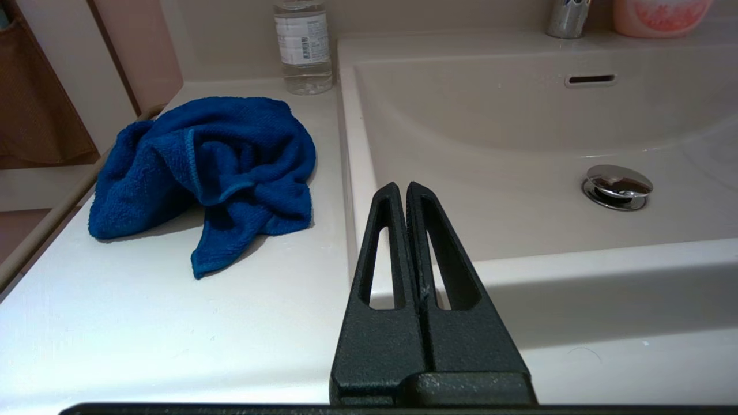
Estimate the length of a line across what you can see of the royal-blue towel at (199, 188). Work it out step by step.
Physical span ~ 17.6 cm
Endpoints: (88, 231), (314, 144)
Apparent span = sqrt((314 - 88)**2 + (231 - 144)**2) = 242 px
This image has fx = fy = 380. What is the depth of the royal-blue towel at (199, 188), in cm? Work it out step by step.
Depth = focal length * physical span / apparent span = 380 * 17.6 / 242 = 27.6 cm
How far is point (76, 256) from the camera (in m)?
0.249
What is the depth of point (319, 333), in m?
0.201
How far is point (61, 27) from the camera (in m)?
0.447
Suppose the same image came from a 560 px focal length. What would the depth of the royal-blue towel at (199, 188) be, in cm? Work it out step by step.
Depth = focal length * physical span / apparent span = 560 * 17.6 / 242 = 40.7 cm
